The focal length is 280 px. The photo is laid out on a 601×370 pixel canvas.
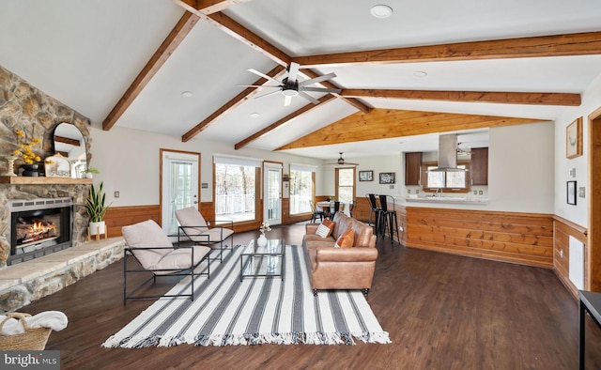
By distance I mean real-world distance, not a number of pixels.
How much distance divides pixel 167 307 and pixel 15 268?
179 centimetres

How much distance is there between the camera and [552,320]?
2.75m

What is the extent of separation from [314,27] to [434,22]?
1.15 meters

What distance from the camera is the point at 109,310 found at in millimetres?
2926

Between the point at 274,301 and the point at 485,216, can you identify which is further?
the point at 485,216

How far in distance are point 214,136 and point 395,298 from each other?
209 inches

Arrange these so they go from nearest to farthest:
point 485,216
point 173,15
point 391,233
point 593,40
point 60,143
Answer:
point 593,40, point 173,15, point 60,143, point 485,216, point 391,233

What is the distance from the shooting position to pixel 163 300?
10.3ft

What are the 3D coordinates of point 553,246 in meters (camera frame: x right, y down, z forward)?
(4.01, 0.97, 4.43)

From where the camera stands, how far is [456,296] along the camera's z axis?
3.34 meters

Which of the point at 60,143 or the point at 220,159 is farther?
the point at 220,159

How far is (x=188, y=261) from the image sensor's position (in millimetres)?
3287

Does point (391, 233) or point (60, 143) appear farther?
point (391, 233)

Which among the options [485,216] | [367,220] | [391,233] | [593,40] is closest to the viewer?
[593,40]

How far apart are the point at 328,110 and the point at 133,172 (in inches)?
168

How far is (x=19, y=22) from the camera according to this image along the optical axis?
8.36 ft

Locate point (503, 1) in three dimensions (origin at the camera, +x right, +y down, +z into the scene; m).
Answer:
(1.44, -1.30, 1.99)

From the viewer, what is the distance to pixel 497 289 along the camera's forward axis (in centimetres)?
356

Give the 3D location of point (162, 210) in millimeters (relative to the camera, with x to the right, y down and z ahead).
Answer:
(-2945, 553, 5992)

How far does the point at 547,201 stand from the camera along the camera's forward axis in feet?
14.9

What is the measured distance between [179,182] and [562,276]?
6.97 metres

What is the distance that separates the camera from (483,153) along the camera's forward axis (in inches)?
279

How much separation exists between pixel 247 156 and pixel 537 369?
23.0 ft
